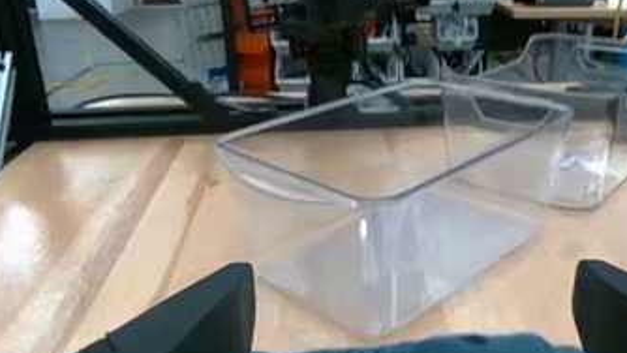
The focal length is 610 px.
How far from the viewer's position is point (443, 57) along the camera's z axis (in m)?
2.359

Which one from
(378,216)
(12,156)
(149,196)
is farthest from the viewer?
(12,156)

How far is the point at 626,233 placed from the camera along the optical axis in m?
0.472

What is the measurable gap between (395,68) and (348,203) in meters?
2.161

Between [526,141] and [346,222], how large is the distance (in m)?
0.165

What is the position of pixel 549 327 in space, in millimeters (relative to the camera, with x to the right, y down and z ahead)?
(147, 94, 369)

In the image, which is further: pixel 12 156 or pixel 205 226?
pixel 12 156

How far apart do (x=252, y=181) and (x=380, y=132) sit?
0.386 metres

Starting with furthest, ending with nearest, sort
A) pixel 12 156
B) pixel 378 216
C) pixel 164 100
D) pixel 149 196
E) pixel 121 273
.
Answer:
1. pixel 164 100
2. pixel 12 156
3. pixel 149 196
4. pixel 121 273
5. pixel 378 216

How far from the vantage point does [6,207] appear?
1.904ft

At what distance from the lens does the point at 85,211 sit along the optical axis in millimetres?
563

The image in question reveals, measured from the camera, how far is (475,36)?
2.269m

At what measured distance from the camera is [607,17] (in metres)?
2.207

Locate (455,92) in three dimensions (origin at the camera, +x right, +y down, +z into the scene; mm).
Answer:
(127, -75, 536)

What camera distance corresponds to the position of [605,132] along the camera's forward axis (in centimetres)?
52.0

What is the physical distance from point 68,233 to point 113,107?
0.319 meters

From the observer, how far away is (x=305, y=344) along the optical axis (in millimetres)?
367

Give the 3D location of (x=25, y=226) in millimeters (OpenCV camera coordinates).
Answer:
(-248, 43, 539)

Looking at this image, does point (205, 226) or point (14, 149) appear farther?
point (14, 149)

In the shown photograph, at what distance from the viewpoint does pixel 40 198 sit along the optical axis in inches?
23.47

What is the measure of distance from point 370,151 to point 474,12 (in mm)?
1714

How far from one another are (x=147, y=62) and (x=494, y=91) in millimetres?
410
